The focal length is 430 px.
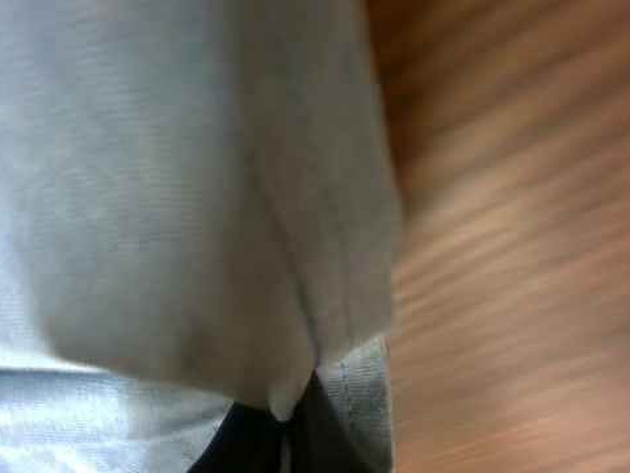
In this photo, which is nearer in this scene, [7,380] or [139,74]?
[139,74]

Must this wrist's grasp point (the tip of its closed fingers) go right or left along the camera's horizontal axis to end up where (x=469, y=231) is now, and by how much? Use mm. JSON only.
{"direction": "right", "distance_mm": 35}

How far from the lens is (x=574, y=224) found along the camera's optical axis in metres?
0.077

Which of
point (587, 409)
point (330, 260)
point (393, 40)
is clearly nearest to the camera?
point (393, 40)

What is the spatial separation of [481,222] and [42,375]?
0.342ft

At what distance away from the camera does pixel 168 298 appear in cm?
8.4

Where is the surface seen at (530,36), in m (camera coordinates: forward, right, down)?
(0.061, 0.030, -0.028)

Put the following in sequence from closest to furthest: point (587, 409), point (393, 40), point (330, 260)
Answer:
point (393, 40) < point (330, 260) < point (587, 409)

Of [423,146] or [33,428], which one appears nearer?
[423,146]

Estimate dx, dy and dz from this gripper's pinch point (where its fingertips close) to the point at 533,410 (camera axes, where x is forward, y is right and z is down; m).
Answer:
(0.010, 0.059, 0.007)

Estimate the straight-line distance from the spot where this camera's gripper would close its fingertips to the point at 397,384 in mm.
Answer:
27

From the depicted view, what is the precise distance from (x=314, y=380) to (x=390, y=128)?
0.051 metres

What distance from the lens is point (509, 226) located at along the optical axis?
77 mm

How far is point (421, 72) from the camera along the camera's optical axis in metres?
0.063

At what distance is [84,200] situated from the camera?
0.073 meters

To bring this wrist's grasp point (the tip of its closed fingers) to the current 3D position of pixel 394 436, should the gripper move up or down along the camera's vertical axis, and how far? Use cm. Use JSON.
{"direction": "down", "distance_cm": 1.7}

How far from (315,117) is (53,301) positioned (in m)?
0.066

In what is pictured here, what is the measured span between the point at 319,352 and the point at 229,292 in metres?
0.025

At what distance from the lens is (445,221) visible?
7.7cm

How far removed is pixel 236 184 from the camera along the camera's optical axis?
7.2cm

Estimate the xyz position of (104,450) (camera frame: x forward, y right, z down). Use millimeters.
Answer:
(112, -58, 58)

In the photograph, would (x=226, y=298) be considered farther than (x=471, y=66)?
Yes

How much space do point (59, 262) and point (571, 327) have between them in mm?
104

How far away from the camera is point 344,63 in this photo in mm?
62

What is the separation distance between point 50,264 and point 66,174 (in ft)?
0.069

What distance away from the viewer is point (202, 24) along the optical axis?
5.8 centimetres

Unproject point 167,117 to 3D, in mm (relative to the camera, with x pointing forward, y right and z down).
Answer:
(65, -23, -19)
